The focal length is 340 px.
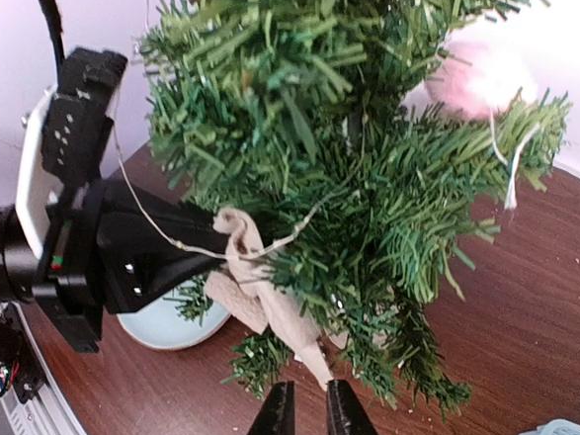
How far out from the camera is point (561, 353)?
267mm

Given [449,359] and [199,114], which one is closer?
[199,114]

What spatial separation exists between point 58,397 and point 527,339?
23.77 inches

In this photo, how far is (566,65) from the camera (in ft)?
1.064

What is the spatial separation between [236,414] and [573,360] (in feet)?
1.254

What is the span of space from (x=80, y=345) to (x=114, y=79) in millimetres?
132

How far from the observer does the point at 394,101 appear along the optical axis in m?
0.138

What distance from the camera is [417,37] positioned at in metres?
0.101

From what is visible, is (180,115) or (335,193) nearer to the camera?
(180,115)

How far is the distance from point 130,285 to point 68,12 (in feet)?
1.900

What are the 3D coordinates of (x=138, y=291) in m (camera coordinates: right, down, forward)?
(-0.084, 0.041, 0.171)

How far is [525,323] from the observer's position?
0.300m

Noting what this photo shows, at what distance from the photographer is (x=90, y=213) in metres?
0.146

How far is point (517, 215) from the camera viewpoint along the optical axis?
383 millimetres

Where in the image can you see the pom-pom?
(478, 80)

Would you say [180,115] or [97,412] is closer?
[180,115]

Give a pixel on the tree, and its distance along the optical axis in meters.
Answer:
[361,179], 0.159 meters

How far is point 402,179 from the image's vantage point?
0.461ft

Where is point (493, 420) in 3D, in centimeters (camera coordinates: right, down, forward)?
(20.3, 20.7, 25.1)
